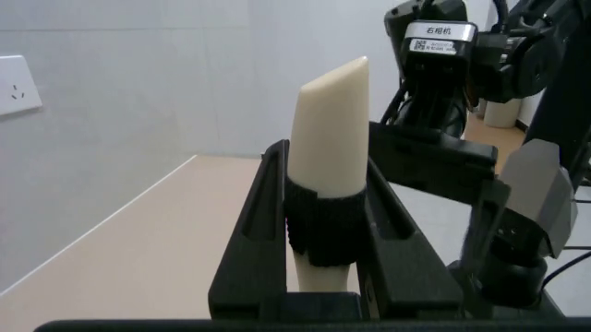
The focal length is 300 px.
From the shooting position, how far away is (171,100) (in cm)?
94.8

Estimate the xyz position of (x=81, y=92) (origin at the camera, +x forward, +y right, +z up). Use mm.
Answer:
(636, -459, 156)

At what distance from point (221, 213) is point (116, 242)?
0.250 m

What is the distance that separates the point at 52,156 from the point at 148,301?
1.117 feet

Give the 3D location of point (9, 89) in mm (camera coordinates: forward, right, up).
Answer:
(506, -488, 128)

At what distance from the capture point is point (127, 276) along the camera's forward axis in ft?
1.887

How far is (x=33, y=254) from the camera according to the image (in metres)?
0.548

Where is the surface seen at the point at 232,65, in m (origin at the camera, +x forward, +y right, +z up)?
(1.336, -0.285, 0.448)

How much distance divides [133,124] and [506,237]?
32.94 inches

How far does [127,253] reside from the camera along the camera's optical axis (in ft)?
2.102

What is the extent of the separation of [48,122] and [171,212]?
1.128 feet

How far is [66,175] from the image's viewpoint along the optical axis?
23.86 inches

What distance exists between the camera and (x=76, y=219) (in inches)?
24.78

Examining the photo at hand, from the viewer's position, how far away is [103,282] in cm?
55.6

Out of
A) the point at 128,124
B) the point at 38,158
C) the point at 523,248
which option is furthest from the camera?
the point at 128,124

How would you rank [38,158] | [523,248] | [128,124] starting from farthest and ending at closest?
[128,124] → [38,158] → [523,248]

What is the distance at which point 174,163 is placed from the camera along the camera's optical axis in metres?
0.976

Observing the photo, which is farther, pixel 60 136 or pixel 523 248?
pixel 60 136

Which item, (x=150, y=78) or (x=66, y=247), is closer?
(x=66, y=247)

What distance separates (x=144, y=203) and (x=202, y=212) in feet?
0.569

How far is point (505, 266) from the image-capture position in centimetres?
42.2

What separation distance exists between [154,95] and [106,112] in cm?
18.6

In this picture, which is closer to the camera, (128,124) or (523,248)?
(523,248)
